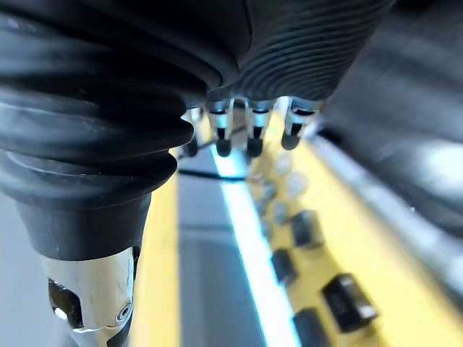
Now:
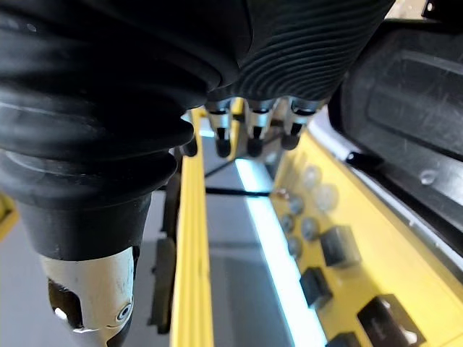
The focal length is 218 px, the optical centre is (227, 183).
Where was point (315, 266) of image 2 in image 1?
[284, 247]
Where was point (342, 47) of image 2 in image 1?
on the gripper
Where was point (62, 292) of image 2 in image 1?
on the gripper
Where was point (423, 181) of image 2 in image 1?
[386, 155]
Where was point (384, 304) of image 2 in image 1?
[344, 282]
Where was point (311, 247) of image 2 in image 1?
[281, 230]
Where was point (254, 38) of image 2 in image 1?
on the gripper
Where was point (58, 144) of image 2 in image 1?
on the gripper
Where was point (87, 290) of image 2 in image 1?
on the gripper
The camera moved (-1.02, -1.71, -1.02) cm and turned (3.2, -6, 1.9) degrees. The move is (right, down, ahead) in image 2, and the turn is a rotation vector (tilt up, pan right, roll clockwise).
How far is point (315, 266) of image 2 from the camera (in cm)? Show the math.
In image 1: (284, 247)
Lens distortion: small
Corrected for the turn = (284, 247) rotated by (-3.2, 6, -1.9) degrees = (313, 261)
Parallax in y = 261 − 266 = -5 px, too small to triangulate
Depth ≈ 73.9 cm
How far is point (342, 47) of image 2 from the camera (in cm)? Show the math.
In image 1: it moves with the camera, so can't triangulate
Depth ≈ 6.6 cm
